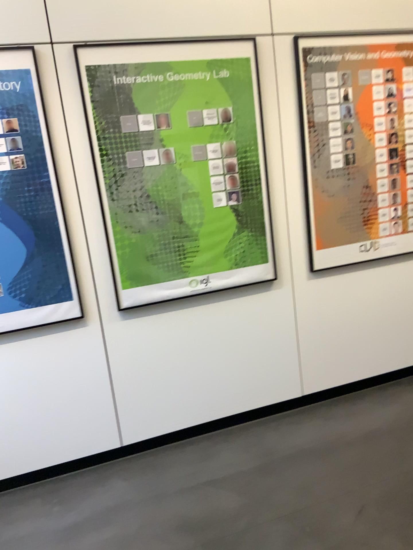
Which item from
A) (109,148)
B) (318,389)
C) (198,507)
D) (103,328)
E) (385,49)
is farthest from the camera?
(318,389)

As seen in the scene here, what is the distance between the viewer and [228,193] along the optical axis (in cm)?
244

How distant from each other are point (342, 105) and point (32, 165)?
168 cm

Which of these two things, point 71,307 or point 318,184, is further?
point 318,184

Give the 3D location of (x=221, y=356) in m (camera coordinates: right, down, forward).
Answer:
(0.09, 0.50, 2.62)

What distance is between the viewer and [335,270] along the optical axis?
275cm

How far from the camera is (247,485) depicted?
7.10 feet

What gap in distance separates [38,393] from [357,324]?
6.23 ft

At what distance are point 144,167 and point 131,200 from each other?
174 mm

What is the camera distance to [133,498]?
2172mm

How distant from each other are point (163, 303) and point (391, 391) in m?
1.55

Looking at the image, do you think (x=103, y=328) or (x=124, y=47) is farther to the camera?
(x=103, y=328)

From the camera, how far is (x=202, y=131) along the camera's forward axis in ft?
7.72

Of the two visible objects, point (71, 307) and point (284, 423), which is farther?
point (284, 423)

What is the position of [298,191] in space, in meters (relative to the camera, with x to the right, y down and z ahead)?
(0.53, -0.44, 2.59)

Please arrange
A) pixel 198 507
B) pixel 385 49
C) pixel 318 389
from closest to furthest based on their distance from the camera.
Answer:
pixel 198 507
pixel 385 49
pixel 318 389

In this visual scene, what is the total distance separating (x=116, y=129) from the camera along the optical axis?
223 centimetres

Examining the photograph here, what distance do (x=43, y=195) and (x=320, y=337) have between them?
1778mm

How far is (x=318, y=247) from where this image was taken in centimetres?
267

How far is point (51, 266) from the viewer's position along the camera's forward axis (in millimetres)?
2244

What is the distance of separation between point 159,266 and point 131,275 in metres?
0.15

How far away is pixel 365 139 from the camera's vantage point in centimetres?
263

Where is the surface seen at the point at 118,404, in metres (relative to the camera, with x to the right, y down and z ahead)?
(-0.47, 0.73, 2.48)
